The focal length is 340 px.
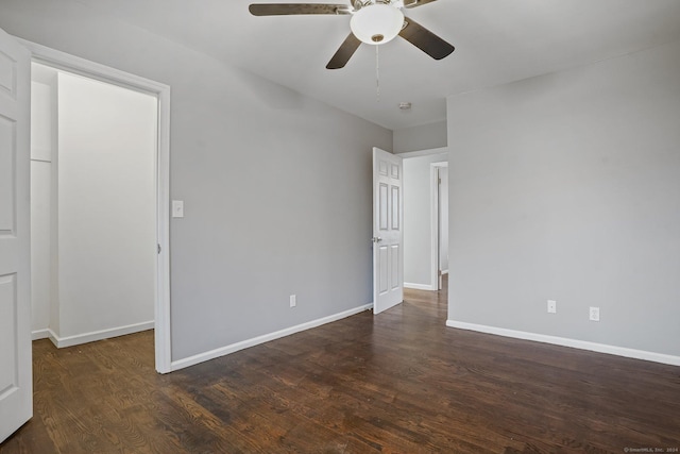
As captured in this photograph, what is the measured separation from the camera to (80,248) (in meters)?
3.22

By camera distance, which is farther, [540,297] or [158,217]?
[540,297]

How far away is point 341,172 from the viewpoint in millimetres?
4051

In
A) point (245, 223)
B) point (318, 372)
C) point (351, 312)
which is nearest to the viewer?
point (318, 372)

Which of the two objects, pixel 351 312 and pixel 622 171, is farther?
pixel 351 312

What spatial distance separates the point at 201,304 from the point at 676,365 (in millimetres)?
3663

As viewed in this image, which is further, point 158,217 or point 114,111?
point 114,111

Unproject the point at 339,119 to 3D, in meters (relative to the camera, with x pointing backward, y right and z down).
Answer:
(-4.03, -0.01, -1.26)

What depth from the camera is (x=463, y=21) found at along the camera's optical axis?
2291mm

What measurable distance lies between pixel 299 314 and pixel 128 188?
2187 millimetres

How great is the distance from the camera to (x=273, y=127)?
3.26 metres

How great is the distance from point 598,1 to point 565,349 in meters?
2.61

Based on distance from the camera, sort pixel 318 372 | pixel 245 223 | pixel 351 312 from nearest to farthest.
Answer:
1. pixel 318 372
2. pixel 245 223
3. pixel 351 312

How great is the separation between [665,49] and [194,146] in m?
3.73

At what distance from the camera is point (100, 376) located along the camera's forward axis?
2.45 m

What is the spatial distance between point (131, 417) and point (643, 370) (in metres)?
3.43

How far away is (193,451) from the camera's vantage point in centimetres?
162

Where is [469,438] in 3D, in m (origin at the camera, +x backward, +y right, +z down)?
(-1.71, 0.64, 1.05)

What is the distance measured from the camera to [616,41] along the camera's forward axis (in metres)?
2.59

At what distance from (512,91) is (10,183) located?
151 inches

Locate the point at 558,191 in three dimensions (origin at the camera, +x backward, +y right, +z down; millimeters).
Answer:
(-3084, 1961, -315)

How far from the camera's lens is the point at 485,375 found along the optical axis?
95.7 inches

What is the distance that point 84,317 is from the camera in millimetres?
3215
